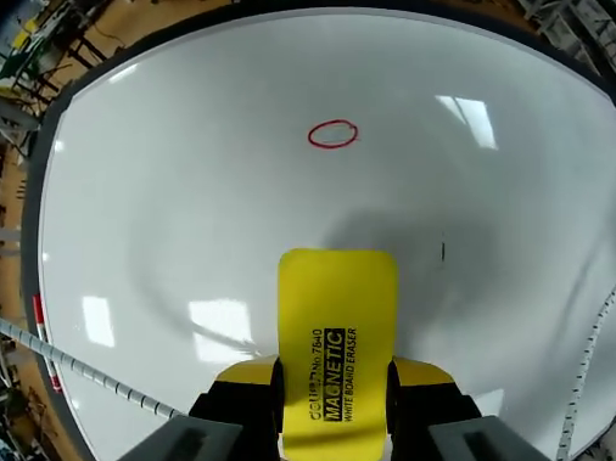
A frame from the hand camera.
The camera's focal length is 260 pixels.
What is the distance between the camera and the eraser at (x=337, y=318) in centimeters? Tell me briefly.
Looks like 9.0 centimeters.
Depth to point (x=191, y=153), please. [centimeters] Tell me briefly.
Around 17.6 centimeters.
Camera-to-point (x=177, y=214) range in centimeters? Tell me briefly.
Looks like 17.2 centimeters.
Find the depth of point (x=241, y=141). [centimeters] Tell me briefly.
The camera is 17.3 centimeters from point (x=241, y=141).
